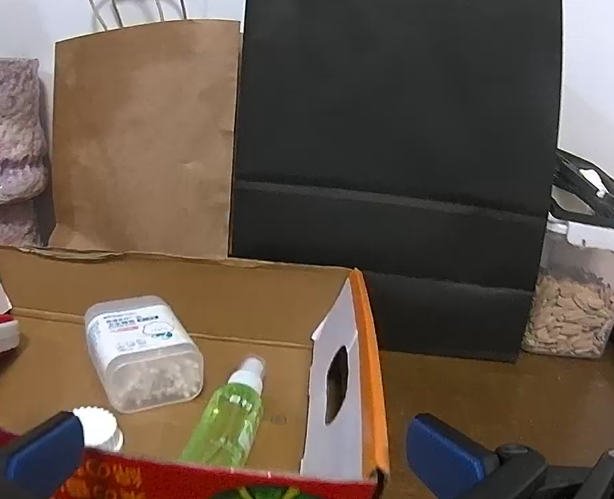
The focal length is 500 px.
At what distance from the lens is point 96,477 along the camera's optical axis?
0.527 ft

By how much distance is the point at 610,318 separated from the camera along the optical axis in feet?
1.29

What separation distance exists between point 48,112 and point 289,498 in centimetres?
48.6

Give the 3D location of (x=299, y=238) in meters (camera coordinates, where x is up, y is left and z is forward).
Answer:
(0.009, 0.006, 0.387)

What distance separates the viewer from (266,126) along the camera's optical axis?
370 mm

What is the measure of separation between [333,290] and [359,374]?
0.14m

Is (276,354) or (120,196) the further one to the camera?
(120,196)

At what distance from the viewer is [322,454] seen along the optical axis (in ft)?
0.76

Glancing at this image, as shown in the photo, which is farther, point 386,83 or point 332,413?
point 386,83

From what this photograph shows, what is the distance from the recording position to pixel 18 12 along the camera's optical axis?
1.487 feet

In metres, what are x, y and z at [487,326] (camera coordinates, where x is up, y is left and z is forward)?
(-0.060, -0.150, 0.387)

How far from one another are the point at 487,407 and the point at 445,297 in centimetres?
9.6

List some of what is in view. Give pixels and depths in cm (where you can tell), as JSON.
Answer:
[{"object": "green spray bottle", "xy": [229, 412], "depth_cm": 25.8}, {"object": "clear pill container", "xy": [142, 352]}]

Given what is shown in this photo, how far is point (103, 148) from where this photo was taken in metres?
0.43

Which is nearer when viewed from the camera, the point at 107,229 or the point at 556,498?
the point at 556,498

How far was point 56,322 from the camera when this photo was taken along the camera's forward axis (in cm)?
38.5

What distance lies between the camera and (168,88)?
411mm

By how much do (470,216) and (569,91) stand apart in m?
0.21
